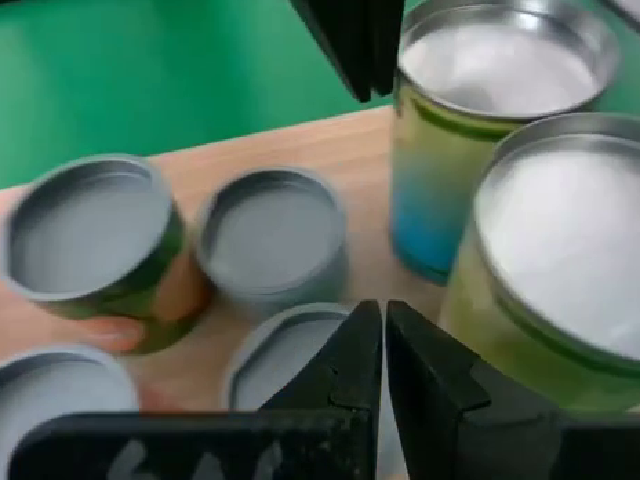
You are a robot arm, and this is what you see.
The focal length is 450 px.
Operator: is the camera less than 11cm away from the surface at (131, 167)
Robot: no
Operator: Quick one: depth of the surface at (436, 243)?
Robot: approx. 18cm
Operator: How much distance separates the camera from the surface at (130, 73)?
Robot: approx. 38cm
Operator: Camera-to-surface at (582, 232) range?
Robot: approx. 10cm
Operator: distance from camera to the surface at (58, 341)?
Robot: approx. 20cm
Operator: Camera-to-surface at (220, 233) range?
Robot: approx. 19cm
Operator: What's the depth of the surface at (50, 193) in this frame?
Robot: approx. 18cm
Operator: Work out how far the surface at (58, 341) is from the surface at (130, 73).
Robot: approx. 26cm
